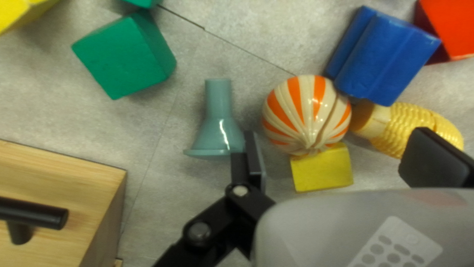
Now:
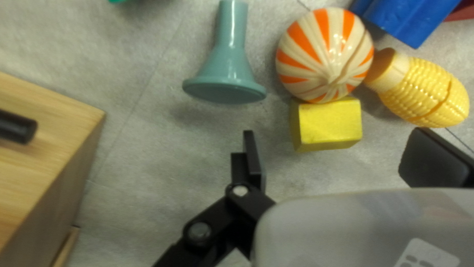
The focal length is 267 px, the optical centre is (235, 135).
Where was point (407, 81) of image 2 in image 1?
[389, 130]
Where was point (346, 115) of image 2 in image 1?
[336, 162]
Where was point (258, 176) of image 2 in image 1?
on the gripper
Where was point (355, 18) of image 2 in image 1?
[326, 84]
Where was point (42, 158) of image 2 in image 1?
[76, 228]
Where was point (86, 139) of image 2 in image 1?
[110, 202]
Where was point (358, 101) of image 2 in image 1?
[346, 148]
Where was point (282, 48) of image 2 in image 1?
[264, 115]
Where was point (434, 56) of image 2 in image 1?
[422, 94]
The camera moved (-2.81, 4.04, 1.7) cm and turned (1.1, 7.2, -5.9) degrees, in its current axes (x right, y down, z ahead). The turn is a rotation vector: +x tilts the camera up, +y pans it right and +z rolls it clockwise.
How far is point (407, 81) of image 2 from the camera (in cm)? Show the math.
Same point in image 1: (389, 130)
Lens distortion: small
Without the rotation = (389, 130) rotated by (-1.1, -7.2, 5.9) degrees = (347, 149)
Parallax in y = 149 − 81 = 68 px
Pixels from centre = 149 − 135 = 14 px
Depth = (focal length × move down − pixels from centre × move ahead) ÷ parallax = (267 × 4.04 − 14 × 1.7) ÷ 68 = (1078.68 − 23.8) ÷ 68 = 1054.88 ÷ 68 = 15.5 cm
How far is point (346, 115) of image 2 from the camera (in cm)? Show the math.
Same point in image 1: (336, 162)
Lens distortion: small
Without the rotation = (336, 162) rotated by (-1.1, -7.2, 5.9) degrees = (296, 174)
Parallax in y = 174 − 115 = 59 px
Pixels from centre = 174 − 135 = 39 px
Depth = (focal length × move down − pixels from centre × move ahead) ÷ parallax = (267 × 4.04 − 39 × 1.7) ÷ 59 = (1078.68 − 66.3) ÷ 59 = 1012.38 ÷ 59 = 17.2 cm
